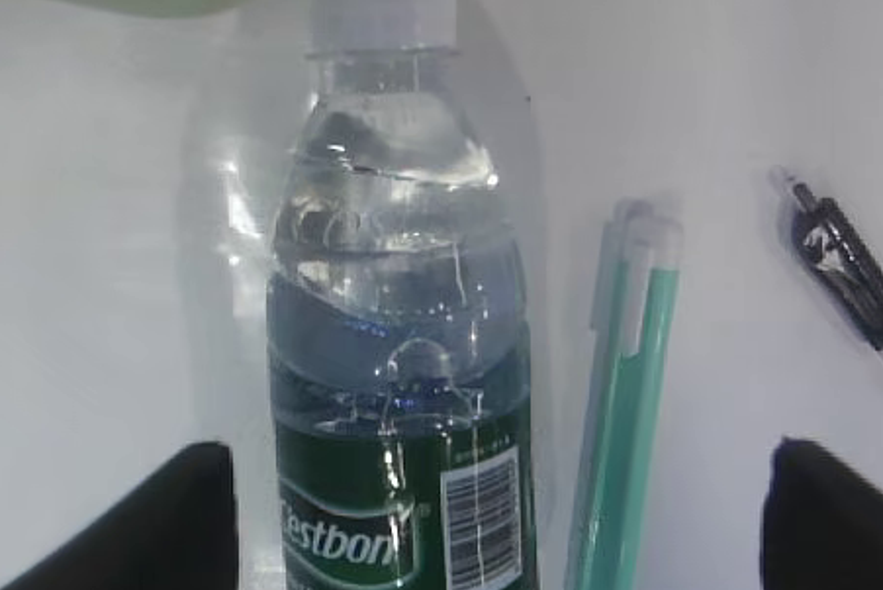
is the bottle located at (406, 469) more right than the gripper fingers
Nope.
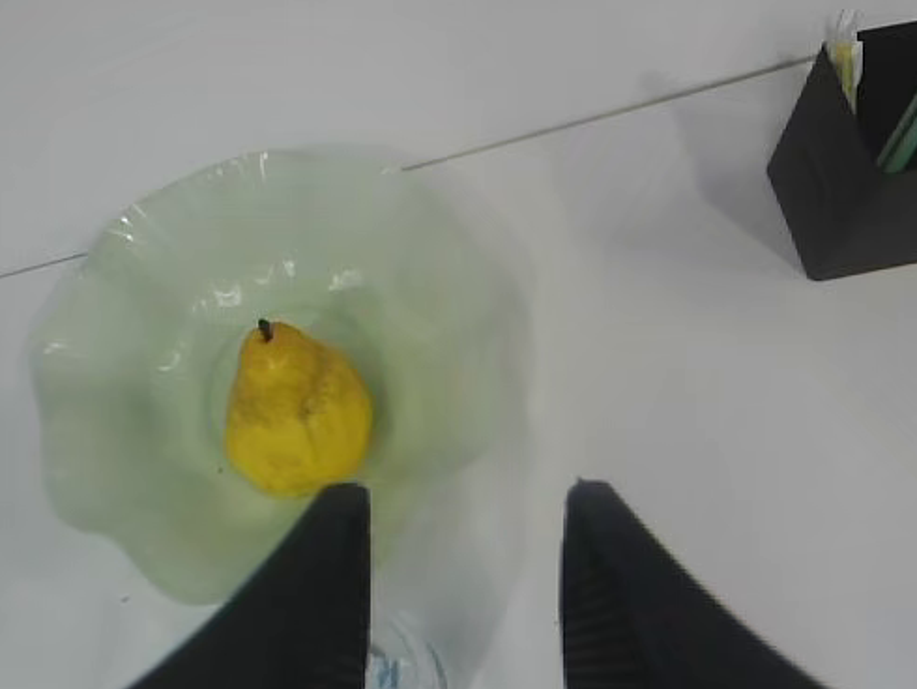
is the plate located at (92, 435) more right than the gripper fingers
Nope.
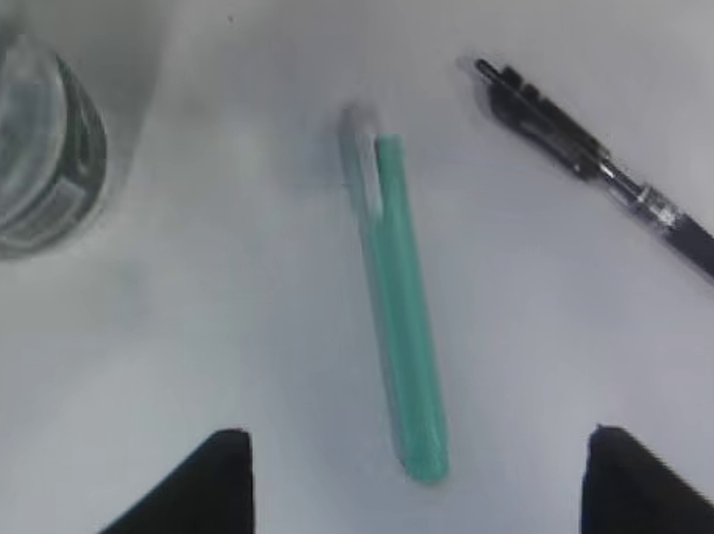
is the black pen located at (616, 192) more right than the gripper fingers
Yep.
